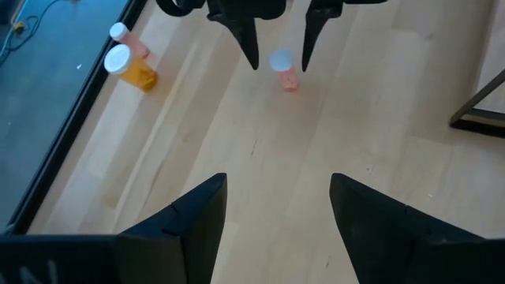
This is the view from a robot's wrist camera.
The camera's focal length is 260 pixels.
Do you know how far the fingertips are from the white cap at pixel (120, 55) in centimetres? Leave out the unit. 35.2
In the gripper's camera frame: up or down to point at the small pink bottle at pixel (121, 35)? up
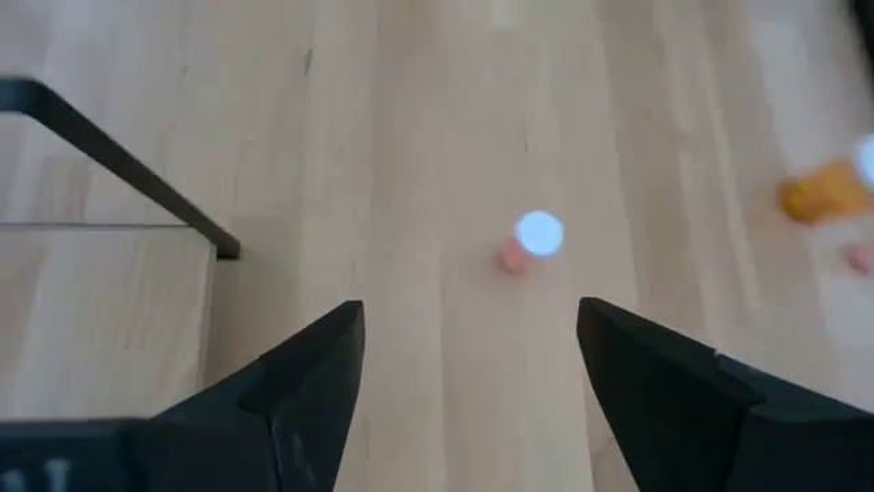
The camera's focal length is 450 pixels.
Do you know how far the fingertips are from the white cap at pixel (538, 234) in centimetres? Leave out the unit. 15.4
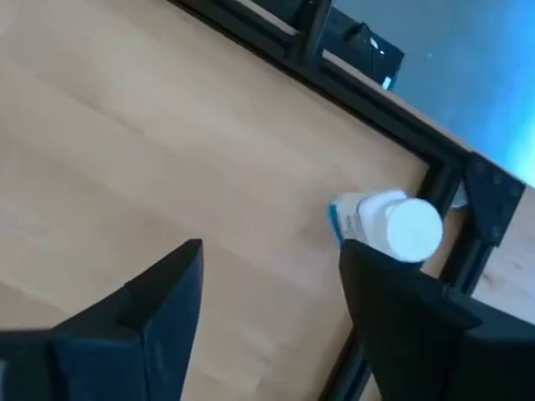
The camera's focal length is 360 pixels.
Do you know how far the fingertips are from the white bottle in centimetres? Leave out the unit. 14.2
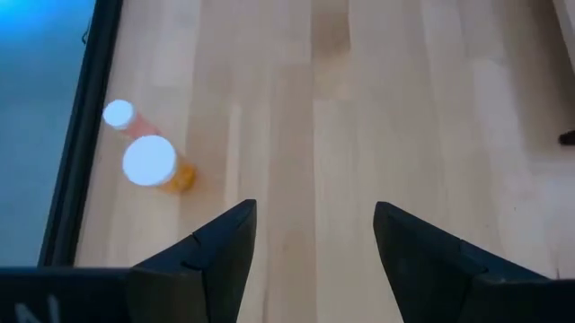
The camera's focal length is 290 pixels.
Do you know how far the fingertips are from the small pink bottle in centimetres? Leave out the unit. 23.0
